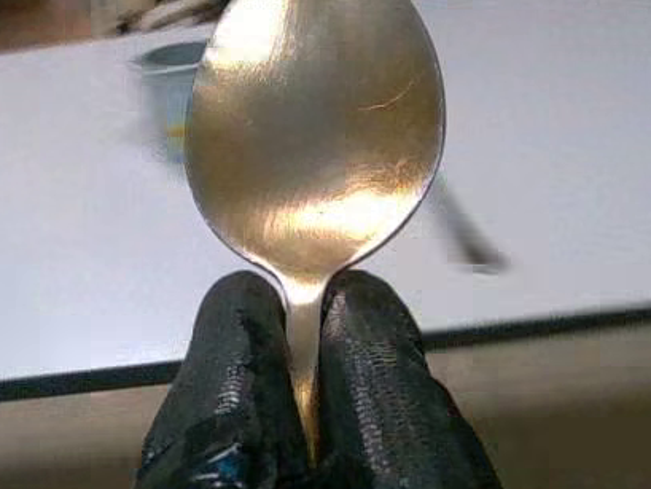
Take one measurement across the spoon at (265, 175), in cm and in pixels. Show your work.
True size ≈ 4.2 cm
Opposite edges: (185, 142), (398, 231)
Size in the image = √((398 − 185)² + (231 − 142)²) = 231 px
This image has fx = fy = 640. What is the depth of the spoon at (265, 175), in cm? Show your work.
Distance from the camera = focal length × true size / size in the image = 640 × 4.2 / 231 = 11.6 cm
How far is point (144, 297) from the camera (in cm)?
36.3
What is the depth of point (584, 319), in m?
0.305
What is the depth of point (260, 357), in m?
0.075
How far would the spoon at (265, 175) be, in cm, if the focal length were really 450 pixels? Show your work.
Distance from the camera = focal length × true size / size in the image = 450 × 4.2 / 231 = 8.2 cm
